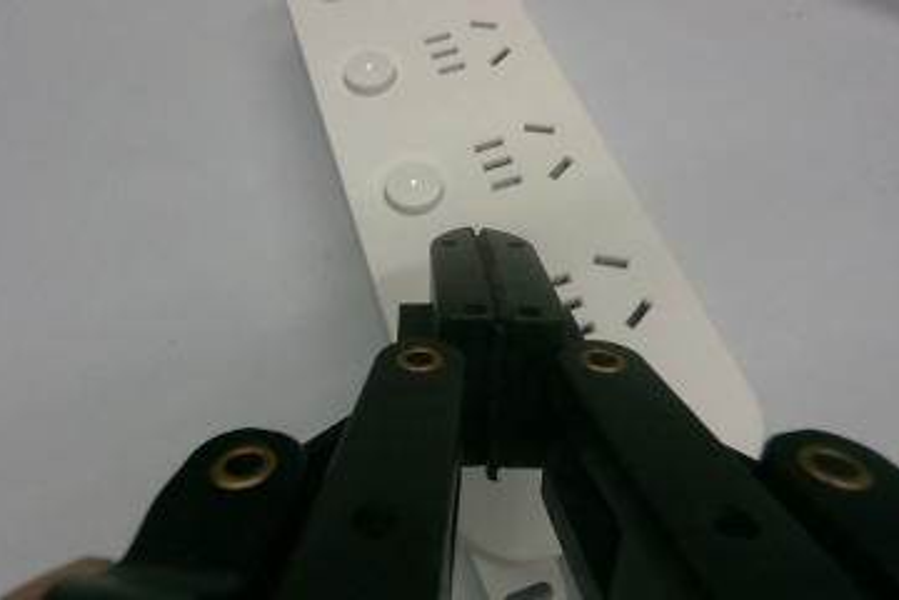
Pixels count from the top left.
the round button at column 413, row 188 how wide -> 1.4 centimetres
